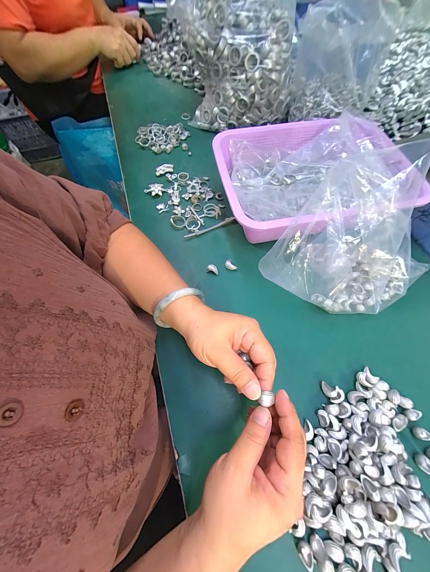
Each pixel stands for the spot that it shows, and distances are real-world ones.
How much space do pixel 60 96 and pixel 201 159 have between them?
588mm

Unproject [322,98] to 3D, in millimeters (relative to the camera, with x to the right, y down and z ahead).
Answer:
(213, -372, 428)

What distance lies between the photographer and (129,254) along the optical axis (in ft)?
0.923

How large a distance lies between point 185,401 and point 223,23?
1.966ft

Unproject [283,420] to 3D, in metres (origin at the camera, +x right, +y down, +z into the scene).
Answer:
(0.058, 0.115, 0.183)

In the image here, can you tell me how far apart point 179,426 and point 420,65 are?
41.59 inches

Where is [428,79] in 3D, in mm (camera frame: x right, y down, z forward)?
(568, -549, 573)

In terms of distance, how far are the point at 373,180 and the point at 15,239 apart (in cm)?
34.0

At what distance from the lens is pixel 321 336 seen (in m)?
0.302

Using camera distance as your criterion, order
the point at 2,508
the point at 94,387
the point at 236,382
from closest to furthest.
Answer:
the point at 2,508, the point at 94,387, the point at 236,382

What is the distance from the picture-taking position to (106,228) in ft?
0.896

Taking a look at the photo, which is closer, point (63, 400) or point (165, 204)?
point (63, 400)

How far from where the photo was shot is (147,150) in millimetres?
471

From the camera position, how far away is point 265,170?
40.5 cm

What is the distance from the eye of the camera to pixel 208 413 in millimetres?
265

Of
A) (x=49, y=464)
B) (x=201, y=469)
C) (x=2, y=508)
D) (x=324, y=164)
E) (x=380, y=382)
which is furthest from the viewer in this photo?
(x=324, y=164)

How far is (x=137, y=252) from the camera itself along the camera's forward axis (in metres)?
0.284

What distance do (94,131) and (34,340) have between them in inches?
28.45

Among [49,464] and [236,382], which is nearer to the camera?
[49,464]

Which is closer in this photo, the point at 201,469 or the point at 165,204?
the point at 201,469

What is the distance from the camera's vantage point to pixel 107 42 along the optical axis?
0.549m

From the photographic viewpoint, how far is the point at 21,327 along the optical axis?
0.483 ft

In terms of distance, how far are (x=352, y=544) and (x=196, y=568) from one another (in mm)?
164
